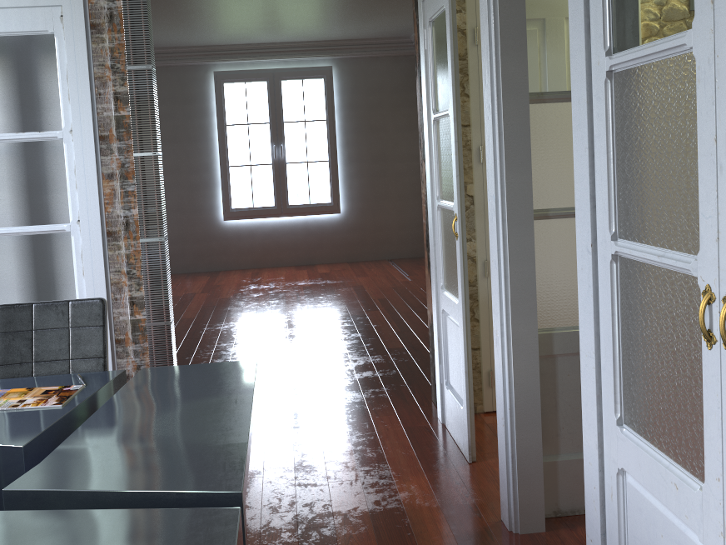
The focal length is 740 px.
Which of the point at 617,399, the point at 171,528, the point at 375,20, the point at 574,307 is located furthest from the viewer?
the point at 375,20

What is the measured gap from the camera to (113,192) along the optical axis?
338 centimetres

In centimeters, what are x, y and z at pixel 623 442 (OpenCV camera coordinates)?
(62, 40, 181)

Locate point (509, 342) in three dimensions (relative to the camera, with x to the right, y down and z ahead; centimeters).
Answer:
(53, 25, 271)

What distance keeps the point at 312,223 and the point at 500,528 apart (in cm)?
749

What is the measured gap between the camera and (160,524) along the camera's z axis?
1.60 m

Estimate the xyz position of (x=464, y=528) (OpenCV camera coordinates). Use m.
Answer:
(0.38, 0.96, 2.88)

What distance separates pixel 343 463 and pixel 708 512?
222 centimetres

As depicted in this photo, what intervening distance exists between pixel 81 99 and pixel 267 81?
655 cm

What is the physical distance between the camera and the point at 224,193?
9770mm

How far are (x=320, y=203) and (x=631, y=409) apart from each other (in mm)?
8328

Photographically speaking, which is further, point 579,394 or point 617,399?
point 579,394

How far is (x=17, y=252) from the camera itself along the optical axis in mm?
3718

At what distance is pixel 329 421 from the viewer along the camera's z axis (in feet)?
13.4

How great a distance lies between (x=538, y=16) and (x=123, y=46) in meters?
1.86

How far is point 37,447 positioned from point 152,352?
4.36ft

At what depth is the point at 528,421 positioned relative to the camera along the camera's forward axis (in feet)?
9.05

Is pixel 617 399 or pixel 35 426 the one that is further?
pixel 35 426

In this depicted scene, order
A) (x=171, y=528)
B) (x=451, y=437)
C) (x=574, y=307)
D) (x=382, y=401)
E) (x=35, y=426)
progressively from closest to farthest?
(x=171, y=528)
(x=35, y=426)
(x=574, y=307)
(x=451, y=437)
(x=382, y=401)

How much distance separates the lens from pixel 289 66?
31.9 feet

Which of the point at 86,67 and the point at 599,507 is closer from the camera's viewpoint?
the point at 599,507

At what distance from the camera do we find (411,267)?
9.44 metres

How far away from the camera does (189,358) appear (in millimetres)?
5522
